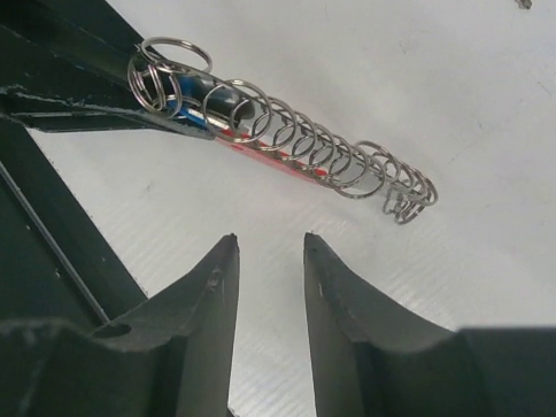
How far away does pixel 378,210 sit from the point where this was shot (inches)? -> 10.6 in
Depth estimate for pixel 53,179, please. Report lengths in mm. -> 309 mm
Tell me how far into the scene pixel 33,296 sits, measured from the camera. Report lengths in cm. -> 29.4 cm
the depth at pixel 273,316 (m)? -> 0.271 m
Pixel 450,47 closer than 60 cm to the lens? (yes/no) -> yes
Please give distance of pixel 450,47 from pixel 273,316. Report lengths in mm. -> 199 mm
